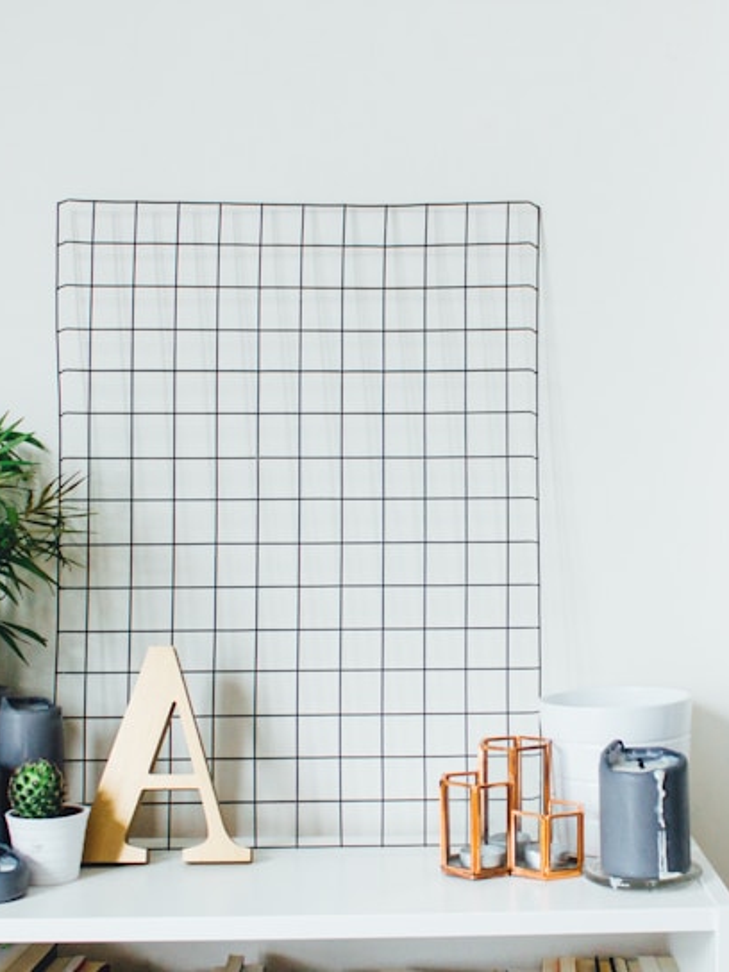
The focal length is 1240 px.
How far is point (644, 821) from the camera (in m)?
1.427
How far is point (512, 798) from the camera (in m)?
1.550
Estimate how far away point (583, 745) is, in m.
1.550
